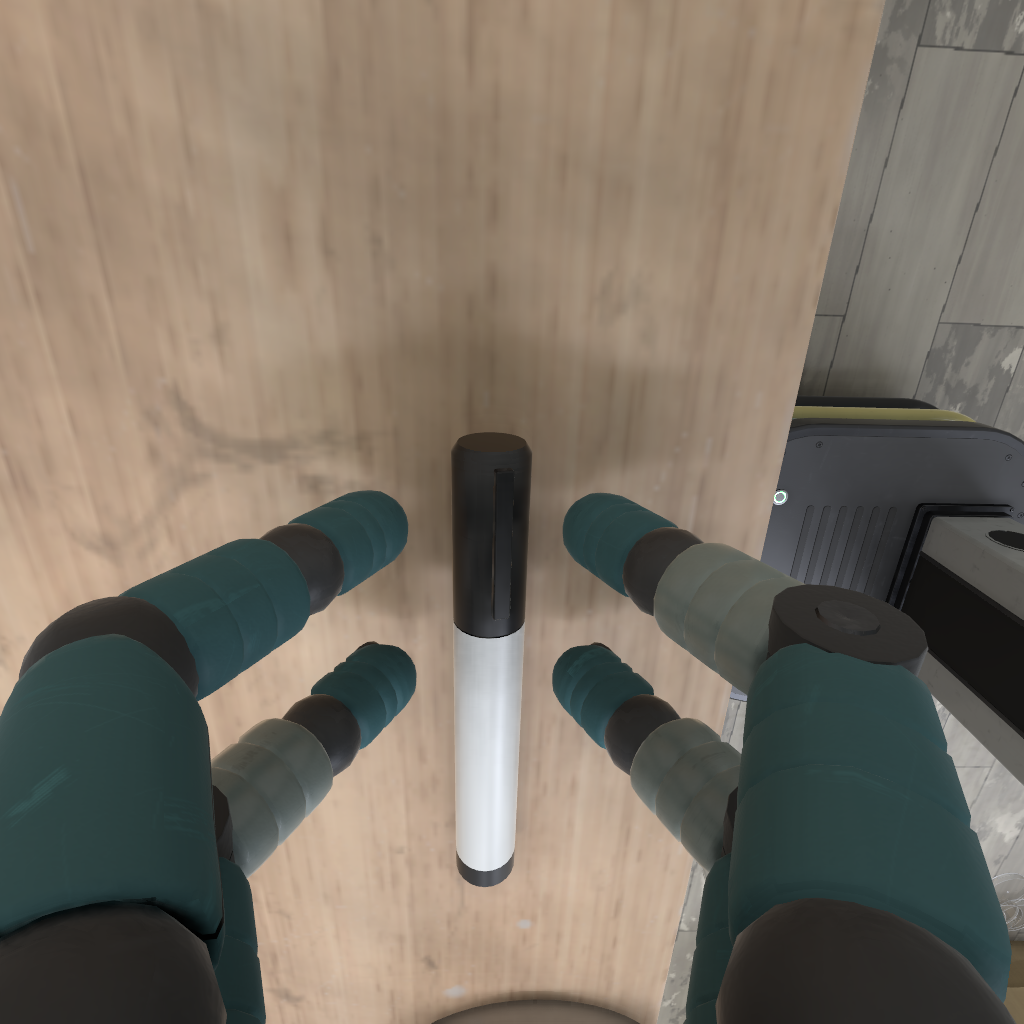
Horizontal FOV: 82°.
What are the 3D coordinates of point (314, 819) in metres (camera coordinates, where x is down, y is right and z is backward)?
(0.097, -0.063, -0.185)

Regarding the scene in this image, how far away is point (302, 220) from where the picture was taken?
0.118 m

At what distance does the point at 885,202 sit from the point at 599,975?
1012mm

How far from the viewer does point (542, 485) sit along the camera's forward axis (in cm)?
14.2

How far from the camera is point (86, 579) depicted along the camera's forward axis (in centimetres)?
14.9

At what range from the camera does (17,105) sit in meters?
0.109

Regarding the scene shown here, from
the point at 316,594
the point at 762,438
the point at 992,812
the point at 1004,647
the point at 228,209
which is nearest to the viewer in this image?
the point at 316,594

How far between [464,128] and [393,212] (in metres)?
0.021

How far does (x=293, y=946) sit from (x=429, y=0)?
27.7 centimetres

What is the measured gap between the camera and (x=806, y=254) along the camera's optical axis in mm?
123

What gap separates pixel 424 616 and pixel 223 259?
3.73 inches

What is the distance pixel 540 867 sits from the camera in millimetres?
197

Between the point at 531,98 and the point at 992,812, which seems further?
the point at 992,812

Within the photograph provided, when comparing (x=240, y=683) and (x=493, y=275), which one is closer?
(x=493, y=275)

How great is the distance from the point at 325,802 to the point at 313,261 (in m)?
0.156

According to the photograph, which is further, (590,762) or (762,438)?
(590,762)

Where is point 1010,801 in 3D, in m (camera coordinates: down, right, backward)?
(0.666, 1.146, -1.341)

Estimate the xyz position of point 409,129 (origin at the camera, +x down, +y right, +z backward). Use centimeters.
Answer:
(-7.3, -2.0, -11.2)

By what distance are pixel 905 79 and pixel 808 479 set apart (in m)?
0.560

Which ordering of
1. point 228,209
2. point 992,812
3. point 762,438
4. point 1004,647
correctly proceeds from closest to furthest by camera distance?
1. point 228,209
2. point 762,438
3. point 1004,647
4. point 992,812

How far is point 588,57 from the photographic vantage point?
4.27 inches

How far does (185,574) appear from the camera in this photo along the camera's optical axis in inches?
3.22

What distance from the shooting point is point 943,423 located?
737 mm
